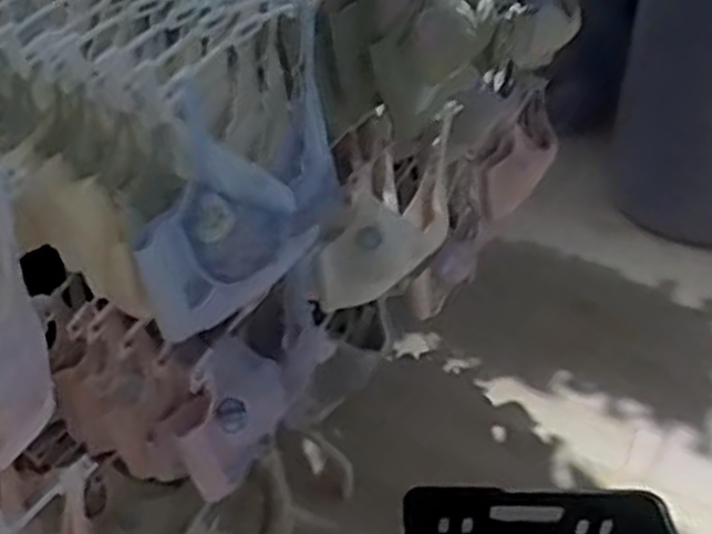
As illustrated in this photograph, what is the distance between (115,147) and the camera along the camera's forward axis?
774mm

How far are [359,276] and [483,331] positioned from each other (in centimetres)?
100.2

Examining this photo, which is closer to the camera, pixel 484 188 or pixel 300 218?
pixel 300 218

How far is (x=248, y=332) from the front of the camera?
964mm

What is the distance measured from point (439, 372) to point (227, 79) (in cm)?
125.1

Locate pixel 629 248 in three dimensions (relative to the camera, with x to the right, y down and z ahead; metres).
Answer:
(0.710, -0.049, 2.404)

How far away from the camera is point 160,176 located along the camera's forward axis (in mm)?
779

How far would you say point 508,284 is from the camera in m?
2.289

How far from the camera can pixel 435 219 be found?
4.281 ft

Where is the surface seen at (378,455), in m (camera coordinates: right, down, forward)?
(0.043, 0.397, 1.843)

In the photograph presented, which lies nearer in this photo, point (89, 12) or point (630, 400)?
point (89, 12)

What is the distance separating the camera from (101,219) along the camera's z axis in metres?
0.795

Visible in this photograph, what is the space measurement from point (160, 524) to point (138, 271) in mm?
584

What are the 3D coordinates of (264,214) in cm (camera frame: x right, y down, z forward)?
(-8.5, -4.8, 78.6)

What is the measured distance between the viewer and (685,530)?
1.772 meters

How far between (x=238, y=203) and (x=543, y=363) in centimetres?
156.4

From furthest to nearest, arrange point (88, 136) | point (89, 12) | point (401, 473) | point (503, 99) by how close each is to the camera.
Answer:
point (401, 473) > point (503, 99) > point (89, 12) > point (88, 136)

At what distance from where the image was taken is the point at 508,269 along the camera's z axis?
229.2 centimetres

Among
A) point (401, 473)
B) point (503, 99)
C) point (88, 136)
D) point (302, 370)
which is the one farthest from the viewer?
point (401, 473)

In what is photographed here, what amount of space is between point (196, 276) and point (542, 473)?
49.85 inches

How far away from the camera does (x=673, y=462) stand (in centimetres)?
191.9

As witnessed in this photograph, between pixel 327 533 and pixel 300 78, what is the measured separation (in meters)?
1.019

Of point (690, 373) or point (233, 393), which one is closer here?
point (233, 393)
